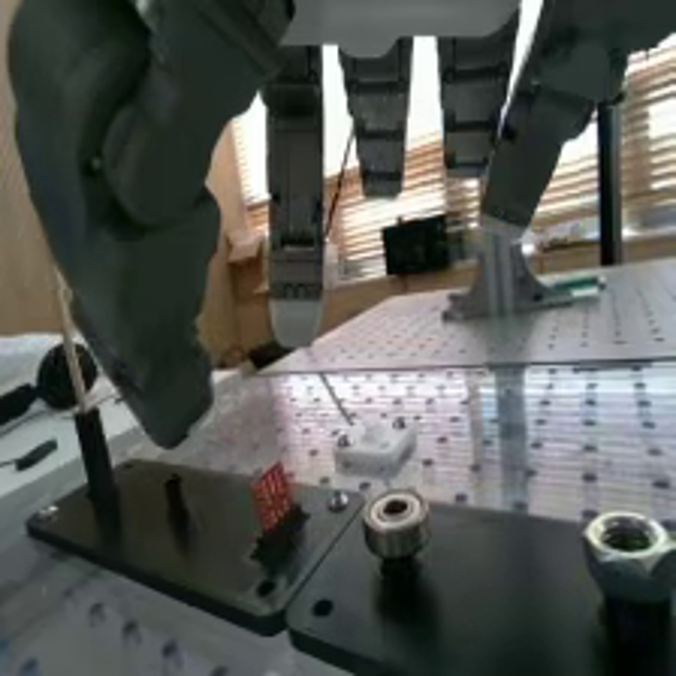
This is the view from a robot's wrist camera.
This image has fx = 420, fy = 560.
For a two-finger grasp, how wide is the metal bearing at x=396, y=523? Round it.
0.02m
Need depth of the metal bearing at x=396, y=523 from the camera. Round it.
0.14m
